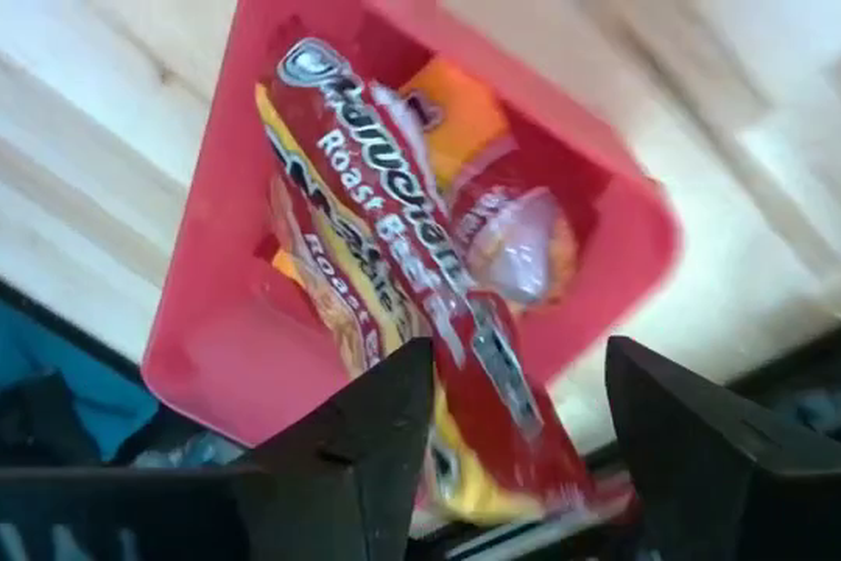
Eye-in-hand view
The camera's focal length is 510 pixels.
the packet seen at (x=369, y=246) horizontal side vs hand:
Left
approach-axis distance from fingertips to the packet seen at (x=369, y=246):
2.4cm
